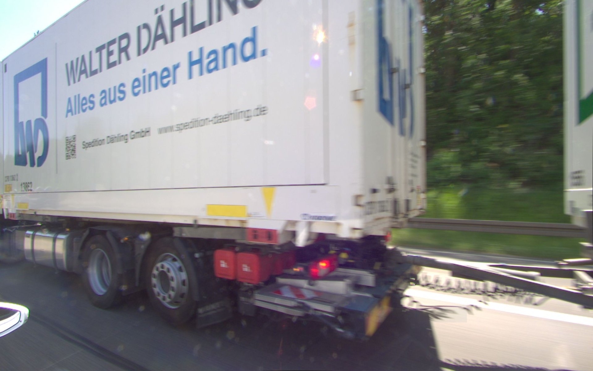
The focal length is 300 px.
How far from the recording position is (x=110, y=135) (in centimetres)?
376

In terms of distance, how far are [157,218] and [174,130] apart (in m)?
0.97

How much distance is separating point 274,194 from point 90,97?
3219 millimetres

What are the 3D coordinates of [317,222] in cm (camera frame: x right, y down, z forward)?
(15, 22, 225)

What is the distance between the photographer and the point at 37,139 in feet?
16.3

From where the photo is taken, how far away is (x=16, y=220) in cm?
626

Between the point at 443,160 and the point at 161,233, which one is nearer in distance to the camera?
the point at 443,160

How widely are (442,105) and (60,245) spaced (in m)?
5.46

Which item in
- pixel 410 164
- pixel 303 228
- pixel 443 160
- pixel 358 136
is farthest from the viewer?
pixel 443 160

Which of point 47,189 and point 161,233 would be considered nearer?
point 161,233

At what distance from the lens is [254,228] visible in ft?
8.66

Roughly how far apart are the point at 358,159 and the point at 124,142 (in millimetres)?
2905

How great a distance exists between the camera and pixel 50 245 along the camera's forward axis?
16.1 feet

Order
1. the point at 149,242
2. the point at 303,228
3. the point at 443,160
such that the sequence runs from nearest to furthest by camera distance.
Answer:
the point at 303,228
the point at 443,160
the point at 149,242

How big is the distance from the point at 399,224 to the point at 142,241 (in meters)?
2.93

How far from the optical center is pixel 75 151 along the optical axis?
4.28m

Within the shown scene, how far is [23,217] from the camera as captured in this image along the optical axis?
531 centimetres

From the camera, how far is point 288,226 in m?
2.43

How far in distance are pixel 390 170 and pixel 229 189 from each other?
4.66ft

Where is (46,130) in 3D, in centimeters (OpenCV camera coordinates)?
(-397, -93, 481)

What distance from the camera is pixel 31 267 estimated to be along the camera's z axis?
6.27 metres

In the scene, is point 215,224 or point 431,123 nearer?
point 431,123

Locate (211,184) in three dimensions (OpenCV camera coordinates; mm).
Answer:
(-805, -58, 2845)
